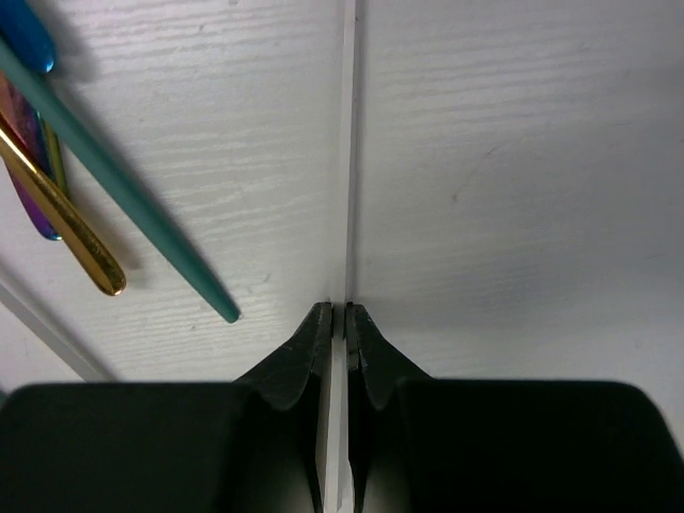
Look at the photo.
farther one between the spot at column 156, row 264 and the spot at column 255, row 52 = The spot at column 156, row 264
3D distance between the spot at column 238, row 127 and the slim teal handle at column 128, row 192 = 4.2cm
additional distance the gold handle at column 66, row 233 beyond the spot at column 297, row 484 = 6.0cm
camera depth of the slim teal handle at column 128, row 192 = 13.5cm
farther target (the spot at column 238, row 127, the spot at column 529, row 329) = The spot at column 529, row 329
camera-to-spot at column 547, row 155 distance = 13.5cm
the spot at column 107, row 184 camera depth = 13.3cm
